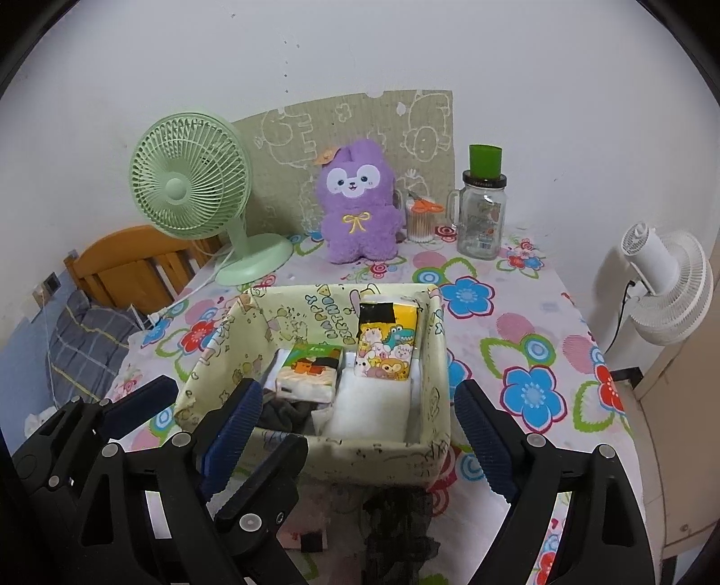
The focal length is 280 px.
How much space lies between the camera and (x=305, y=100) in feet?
1.331

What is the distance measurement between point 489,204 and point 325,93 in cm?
35.3

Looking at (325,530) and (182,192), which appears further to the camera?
(182,192)

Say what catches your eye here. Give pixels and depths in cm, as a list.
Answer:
- green-and-orange tissue pack (311, 375): 23.4 cm
- pale yellow fabric basket (373, 463): 14.3 cm
- black lacy cloth (396, 527): 14.7 cm
- yellow cartoon tissue pack (386, 341): 23.8 cm
- purple plush (360, 202): 42.2 cm

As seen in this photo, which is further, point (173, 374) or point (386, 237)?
point (386, 237)

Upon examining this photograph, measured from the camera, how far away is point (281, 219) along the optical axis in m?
0.583

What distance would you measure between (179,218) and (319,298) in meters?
0.281

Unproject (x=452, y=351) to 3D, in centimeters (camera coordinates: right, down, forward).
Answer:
(10.8, 4.9, 29.9)

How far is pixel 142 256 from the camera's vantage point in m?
0.644

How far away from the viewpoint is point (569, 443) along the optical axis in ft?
0.609

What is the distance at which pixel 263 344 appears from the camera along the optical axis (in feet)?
0.964

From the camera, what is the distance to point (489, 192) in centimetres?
35.5

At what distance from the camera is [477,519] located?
16.1 centimetres

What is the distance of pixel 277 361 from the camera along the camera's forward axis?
31.3 centimetres

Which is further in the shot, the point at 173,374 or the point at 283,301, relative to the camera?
the point at 173,374

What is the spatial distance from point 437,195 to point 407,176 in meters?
0.071

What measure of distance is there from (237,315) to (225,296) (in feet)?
0.749

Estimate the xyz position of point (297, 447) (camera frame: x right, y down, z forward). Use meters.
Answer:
(-0.024, 0.055, 0.098)
